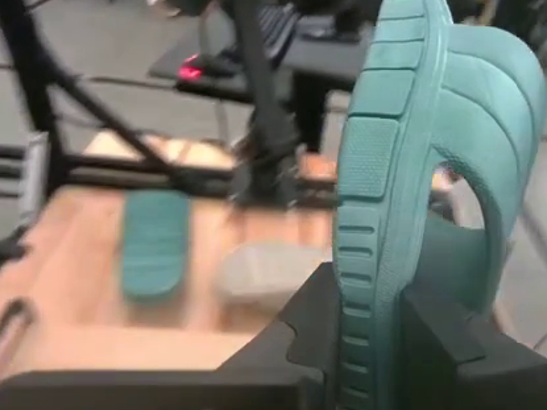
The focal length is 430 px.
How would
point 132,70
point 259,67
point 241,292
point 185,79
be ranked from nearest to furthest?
point 241,292, point 259,67, point 185,79, point 132,70

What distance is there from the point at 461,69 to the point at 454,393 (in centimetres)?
7.3

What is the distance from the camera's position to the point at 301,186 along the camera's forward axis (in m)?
0.823

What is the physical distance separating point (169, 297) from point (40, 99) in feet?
1.209

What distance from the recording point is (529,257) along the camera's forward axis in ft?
6.629

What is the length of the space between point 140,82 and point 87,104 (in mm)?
2512

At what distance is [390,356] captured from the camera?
0.282ft

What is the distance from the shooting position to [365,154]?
0.299ft

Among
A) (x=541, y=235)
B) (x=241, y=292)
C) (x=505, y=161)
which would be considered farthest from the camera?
(x=541, y=235)

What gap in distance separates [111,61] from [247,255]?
307.8 cm

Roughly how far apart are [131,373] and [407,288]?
0.207 feet

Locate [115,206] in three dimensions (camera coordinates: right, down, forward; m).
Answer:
(-0.269, 0.002, 0.771)

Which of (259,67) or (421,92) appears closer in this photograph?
(421,92)

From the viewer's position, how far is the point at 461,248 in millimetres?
115

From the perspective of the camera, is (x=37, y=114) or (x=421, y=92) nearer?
(x=421, y=92)

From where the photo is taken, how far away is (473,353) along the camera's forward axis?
0.193 feet

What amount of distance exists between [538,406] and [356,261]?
4.9 centimetres

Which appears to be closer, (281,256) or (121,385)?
(121,385)

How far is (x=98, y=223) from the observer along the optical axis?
0.737m

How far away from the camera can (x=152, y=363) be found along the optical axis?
396mm

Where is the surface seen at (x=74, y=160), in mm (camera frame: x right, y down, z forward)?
(-354, -81, 812)

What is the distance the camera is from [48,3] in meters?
4.007

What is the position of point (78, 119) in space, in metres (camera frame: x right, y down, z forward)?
(-0.345, -0.153, 0.806)
